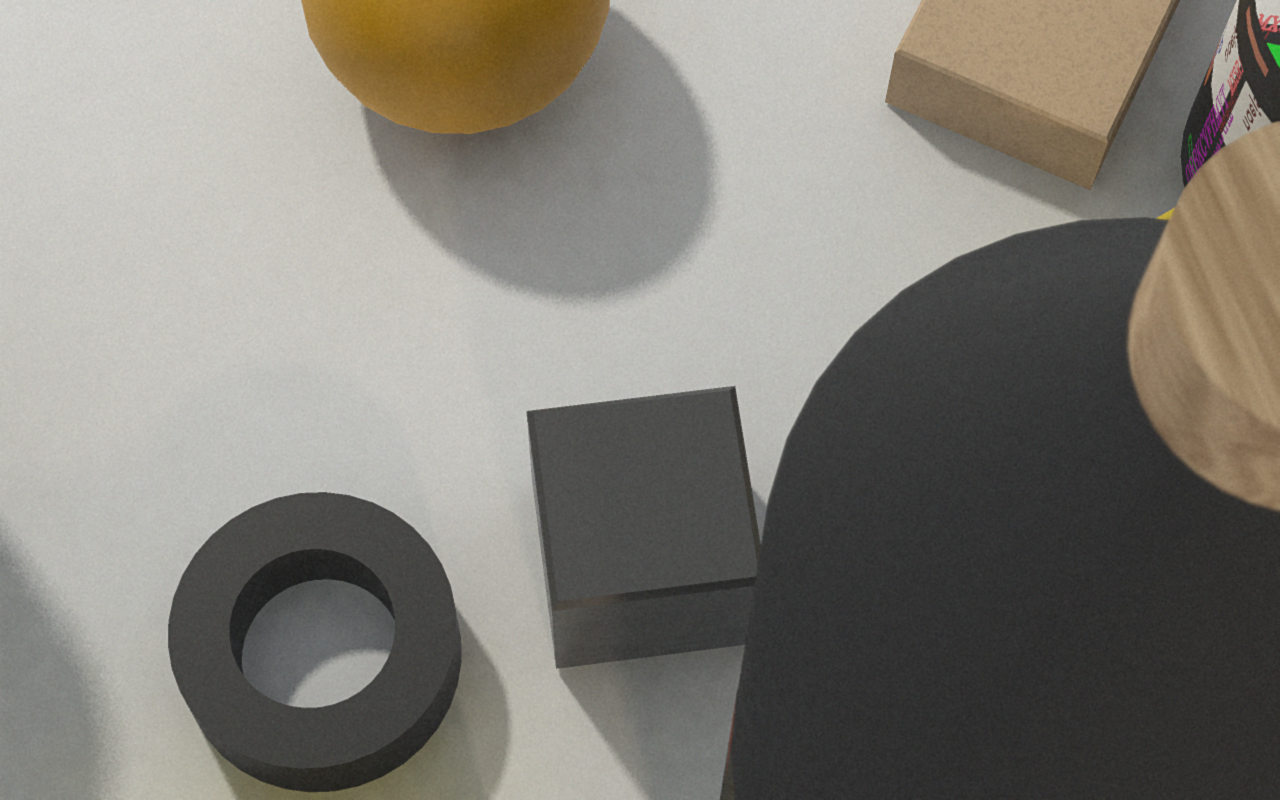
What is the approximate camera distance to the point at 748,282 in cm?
55.9

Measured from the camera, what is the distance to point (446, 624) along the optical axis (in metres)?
0.510

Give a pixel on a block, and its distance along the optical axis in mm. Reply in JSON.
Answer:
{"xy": [644, 525], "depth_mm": 495}

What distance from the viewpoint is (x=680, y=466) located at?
0.500 m

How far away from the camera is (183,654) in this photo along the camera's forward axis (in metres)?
0.507

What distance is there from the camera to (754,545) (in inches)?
19.44

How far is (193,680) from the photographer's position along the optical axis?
505 mm

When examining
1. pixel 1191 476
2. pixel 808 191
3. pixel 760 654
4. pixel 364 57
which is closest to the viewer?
pixel 1191 476

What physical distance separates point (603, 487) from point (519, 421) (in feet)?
0.174

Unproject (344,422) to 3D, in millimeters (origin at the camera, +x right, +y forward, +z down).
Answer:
(-61, 546, 5)

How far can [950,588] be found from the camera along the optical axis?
26.0cm

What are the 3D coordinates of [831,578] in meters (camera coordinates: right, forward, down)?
(0.020, 0.277, 0.019)

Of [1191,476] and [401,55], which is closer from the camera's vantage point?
[1191,476]

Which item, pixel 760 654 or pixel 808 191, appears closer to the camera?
pixel 760 654

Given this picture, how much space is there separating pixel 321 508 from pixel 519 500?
4.3cm

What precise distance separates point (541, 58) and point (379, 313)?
6.6 cm

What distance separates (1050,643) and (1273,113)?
0.908 ft

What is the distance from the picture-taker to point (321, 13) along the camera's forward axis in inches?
21.04
